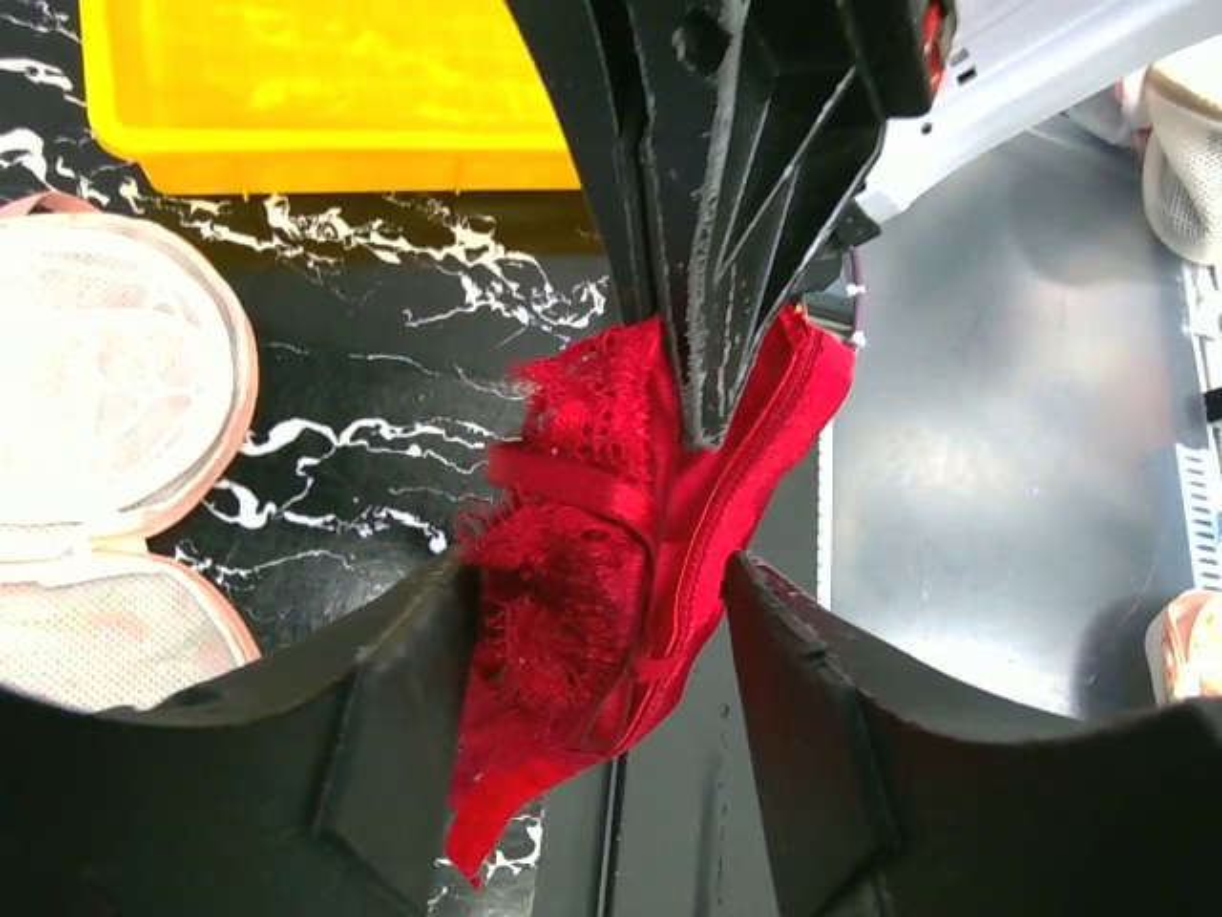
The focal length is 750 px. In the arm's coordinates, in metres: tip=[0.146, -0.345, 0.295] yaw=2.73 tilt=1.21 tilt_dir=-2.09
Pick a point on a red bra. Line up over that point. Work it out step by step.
Red bra: pixel (617, 530)
Spot straight below the gripper: (604, 562)
Offset right in the image ~ -0.007 m
Offset up in the image ~ -0.001 m
Image right, in the arm's axes = (cos(yaw), sin(yaw)) = (cos(2.73), sin(2.73)) = (-0.916, 0.400)
Image up, in the arm's axes = (-sin(yaw), cos(yaw)) = (-0.400, -0.916)
Move = offset right * image right + offset up * image up = -0.007 * (-0.916, 0.400) + (-0.001) * (-0.400, -0.916) = (0.007, -0.002) m
Goal = tip + move = (0.146, -0.345) + (0.007, -0.002) = (0.153, -0.347) m
Length of the move = sqrt(0.007**2 + (-0.002)**2) = 0.007 m
Lined up before the move (within 0.02 m)? 0.007 < 0.02, so yes
